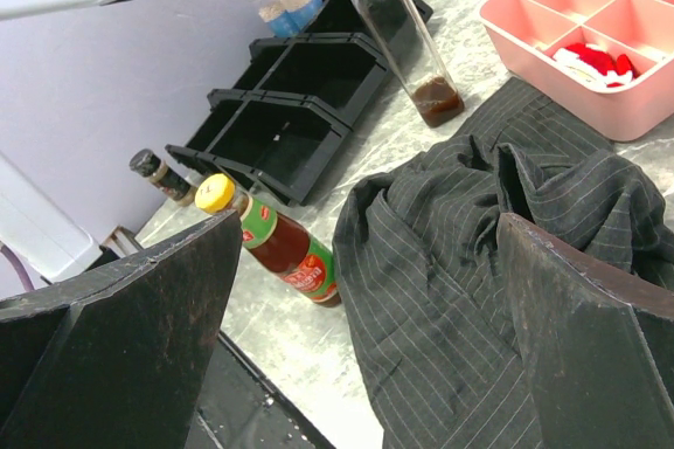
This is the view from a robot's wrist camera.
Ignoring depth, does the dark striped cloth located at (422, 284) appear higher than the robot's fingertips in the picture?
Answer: No.
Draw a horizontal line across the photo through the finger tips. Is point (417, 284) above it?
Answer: No.
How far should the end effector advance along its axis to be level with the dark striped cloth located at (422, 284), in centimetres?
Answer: That'd be 10.0 cm.
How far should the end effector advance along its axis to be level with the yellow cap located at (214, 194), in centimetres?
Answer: That'd be 13.9 cm.
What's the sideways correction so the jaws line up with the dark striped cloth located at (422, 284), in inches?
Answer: 1.5 in right, roughly.
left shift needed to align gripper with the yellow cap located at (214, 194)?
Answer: yes
